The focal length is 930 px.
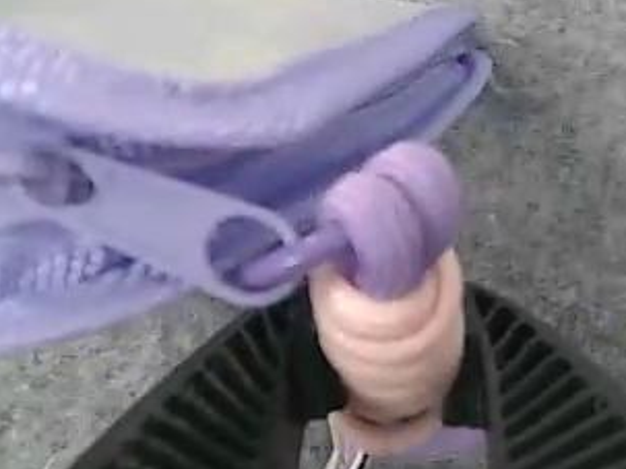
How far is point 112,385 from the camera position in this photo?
25.2 cm

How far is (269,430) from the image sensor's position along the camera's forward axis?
0.104 m

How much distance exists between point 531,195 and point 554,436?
5.63 inches

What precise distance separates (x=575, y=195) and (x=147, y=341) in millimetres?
117

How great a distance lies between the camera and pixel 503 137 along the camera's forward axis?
0.246 m

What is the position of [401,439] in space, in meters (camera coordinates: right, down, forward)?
(0.011, 0.026, 0.120)

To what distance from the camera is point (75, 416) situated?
0.252 meters

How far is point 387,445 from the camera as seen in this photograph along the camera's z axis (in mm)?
122

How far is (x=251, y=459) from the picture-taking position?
0.326 ft

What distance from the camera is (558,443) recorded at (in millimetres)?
97

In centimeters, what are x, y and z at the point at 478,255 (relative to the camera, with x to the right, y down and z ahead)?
(4.2, 0.6, 23.4)

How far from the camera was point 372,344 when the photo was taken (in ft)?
0.348

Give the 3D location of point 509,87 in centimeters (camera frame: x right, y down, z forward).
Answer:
(5.4, -4.0, 25.2)

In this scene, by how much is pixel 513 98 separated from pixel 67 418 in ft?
0.465

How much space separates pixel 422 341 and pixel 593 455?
0.074 ft

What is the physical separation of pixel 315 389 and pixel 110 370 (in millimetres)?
147

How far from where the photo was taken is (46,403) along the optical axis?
25.6 centimetres
